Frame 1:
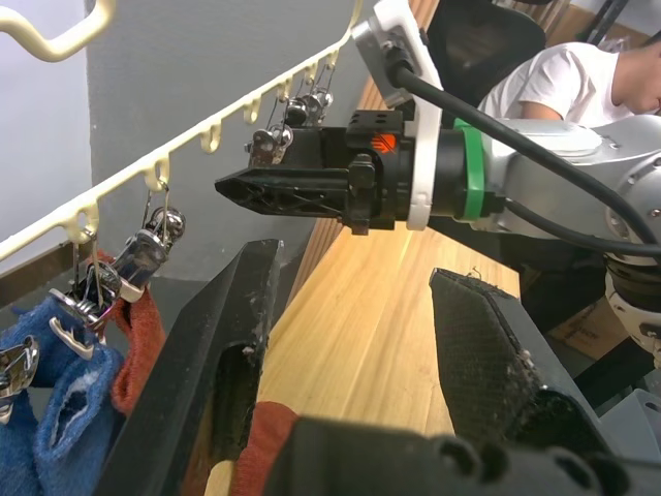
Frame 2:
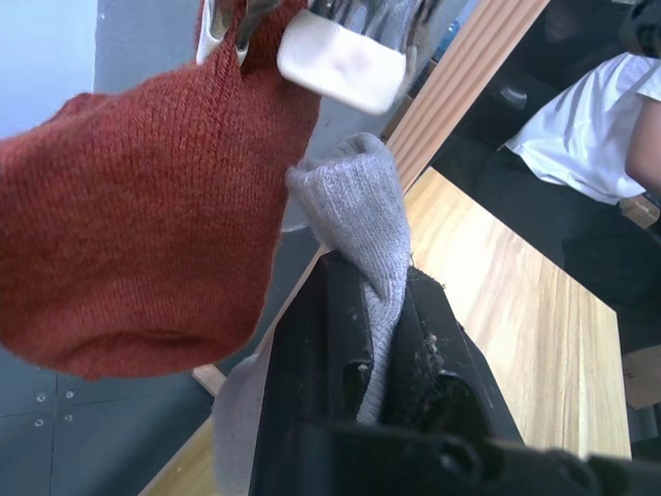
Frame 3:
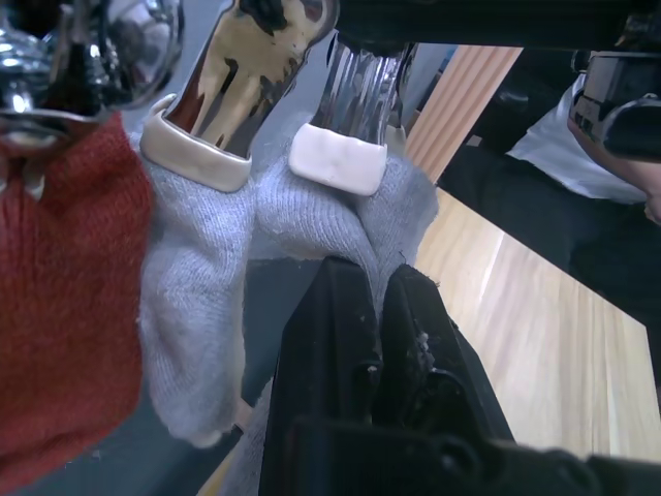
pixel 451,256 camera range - 422 millimetres
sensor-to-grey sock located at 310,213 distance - 90 millimetres
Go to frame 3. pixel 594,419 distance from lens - 321 millimetres
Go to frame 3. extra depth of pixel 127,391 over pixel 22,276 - 38 millimetres
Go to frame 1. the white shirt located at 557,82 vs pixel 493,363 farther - The white shirt located at 557,82
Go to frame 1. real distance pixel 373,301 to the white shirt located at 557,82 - 720 millimetres
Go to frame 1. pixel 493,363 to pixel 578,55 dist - 1054 millimetres
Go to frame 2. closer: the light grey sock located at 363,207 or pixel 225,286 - The light grey sock located at 363,207
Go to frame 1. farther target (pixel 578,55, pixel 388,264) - Pixel 578,55
